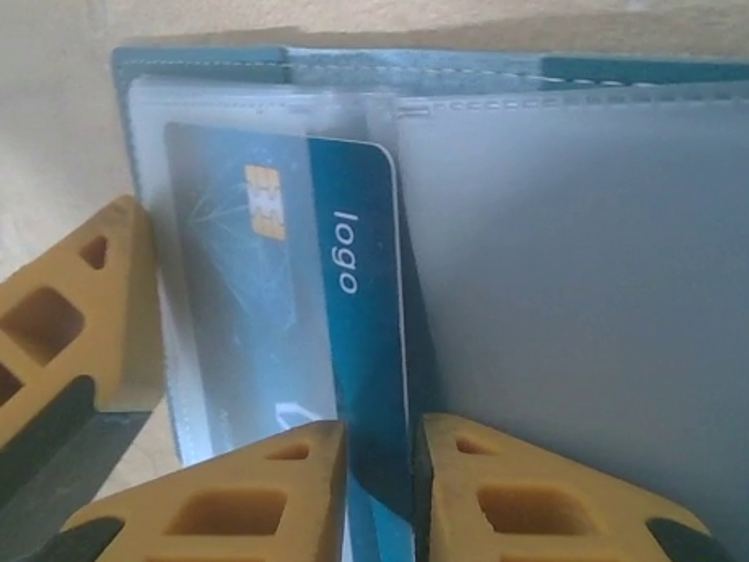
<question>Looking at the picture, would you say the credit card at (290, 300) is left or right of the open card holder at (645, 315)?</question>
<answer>left</answer>
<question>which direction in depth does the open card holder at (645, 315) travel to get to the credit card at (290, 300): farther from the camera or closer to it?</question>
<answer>farther</answer>
